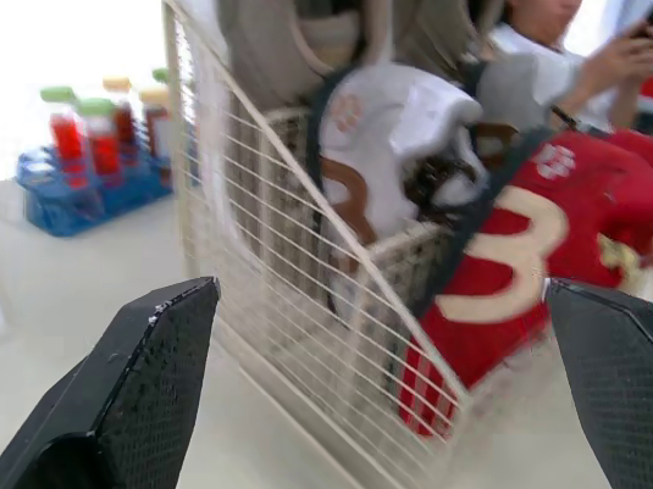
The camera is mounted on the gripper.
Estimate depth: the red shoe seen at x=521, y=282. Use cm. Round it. 20
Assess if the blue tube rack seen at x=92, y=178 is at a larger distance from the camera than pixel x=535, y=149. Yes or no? yes
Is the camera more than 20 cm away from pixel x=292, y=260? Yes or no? yes
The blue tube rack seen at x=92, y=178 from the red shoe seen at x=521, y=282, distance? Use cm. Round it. 44
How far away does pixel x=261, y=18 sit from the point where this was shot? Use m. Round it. 0.21
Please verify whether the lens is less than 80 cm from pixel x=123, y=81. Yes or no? yes
